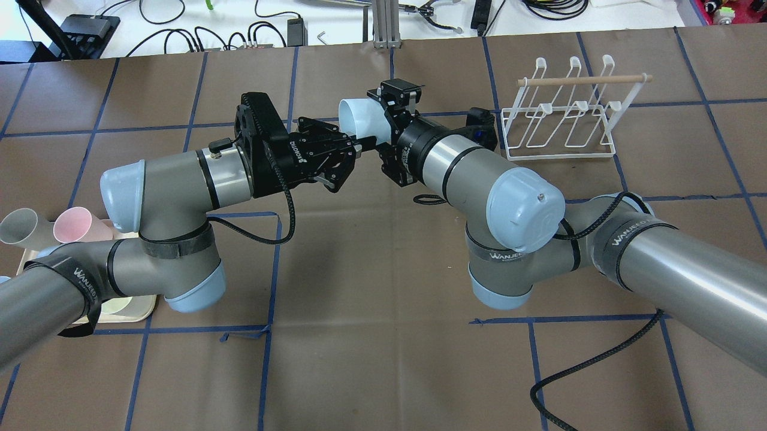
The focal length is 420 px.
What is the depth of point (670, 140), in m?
0.911
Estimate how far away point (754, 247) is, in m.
0.807
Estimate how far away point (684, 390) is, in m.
0.715
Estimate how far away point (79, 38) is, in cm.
123.5
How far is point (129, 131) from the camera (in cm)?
100.4
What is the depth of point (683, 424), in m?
0.694
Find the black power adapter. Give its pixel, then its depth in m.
(297, 37), 1.189 m
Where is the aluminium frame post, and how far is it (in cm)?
(386, 36), 103.7 cm
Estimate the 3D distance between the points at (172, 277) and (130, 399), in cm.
41.6
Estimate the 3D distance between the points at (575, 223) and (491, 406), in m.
0.399
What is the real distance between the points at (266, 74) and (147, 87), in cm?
30.8
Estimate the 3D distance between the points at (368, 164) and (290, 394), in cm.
49.0
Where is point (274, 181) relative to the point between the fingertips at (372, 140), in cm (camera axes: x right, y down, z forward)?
-11.8, 6.6, -8.7
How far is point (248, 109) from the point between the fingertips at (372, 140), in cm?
19.1
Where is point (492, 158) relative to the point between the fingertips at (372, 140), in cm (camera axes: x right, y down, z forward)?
13.1, 4.7, -16.2
